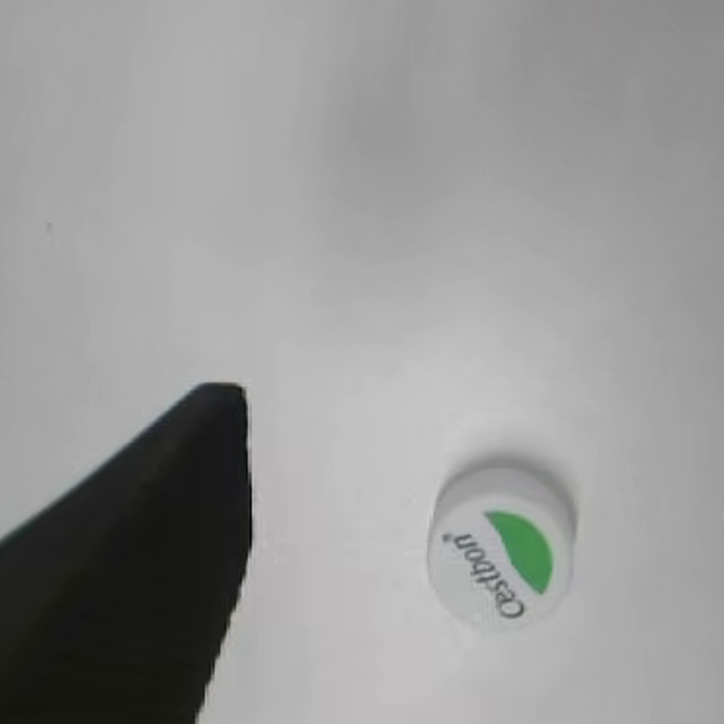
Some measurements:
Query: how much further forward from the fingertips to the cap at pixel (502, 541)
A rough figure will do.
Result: approx. 5 centimetres
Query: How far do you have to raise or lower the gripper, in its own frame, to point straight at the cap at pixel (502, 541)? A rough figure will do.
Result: down: 6 centimetres
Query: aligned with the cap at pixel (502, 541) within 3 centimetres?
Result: no
